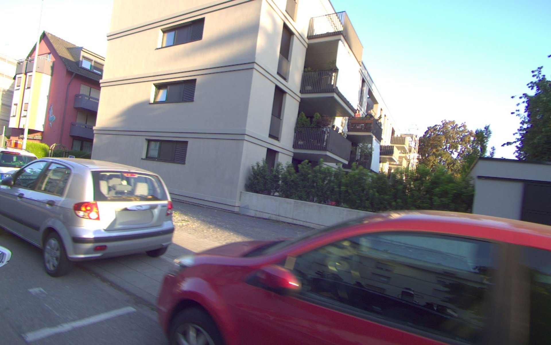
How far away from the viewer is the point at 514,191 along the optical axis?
24.0 feet

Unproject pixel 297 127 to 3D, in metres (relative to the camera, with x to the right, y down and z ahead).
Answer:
(1.11, -2.74, 15.24)

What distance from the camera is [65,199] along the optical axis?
3646 millimetres

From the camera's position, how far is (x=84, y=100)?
28.1 meters

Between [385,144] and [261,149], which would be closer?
[261,149]

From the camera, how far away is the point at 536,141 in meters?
15.1

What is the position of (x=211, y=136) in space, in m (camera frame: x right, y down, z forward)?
(-2.87, -1.86, 12.57)

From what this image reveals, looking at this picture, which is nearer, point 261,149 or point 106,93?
point 261,149

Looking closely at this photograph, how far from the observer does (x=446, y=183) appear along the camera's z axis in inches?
381

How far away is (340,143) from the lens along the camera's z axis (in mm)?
15634

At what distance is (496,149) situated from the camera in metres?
15.9

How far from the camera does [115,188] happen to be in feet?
13.7

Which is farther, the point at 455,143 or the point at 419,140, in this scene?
the point at 419,140

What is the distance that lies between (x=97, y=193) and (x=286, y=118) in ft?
37.9

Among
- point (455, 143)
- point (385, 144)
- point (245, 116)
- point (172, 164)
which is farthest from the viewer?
point (455, 143)

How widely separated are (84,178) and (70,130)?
31.4 meters

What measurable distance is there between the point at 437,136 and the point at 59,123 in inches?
2183

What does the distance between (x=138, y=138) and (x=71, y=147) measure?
62.1 feet

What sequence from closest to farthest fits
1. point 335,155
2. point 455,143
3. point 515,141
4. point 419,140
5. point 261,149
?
point 261,149 < point 335,155 < point 515,141 < point 455,143 < point 419,140

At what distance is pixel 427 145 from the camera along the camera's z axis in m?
51.0

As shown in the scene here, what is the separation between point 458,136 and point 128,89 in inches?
2070

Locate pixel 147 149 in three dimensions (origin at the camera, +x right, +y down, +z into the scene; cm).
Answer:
(-698, -161, 1533)

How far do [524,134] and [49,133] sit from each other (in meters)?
39.2
